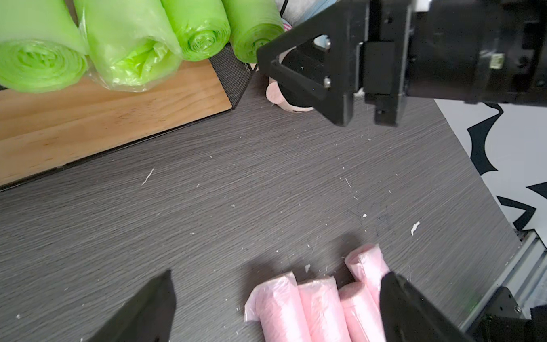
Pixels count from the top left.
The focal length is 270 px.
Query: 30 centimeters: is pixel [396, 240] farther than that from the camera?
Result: yes
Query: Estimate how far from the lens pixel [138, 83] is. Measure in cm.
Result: 18.4 centimeters
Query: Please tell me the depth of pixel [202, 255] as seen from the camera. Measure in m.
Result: 0.340 meters
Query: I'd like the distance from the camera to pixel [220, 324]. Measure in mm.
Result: 326 millimeters
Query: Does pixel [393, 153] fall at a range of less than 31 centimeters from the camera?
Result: no
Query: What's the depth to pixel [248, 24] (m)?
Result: 0.210 meters
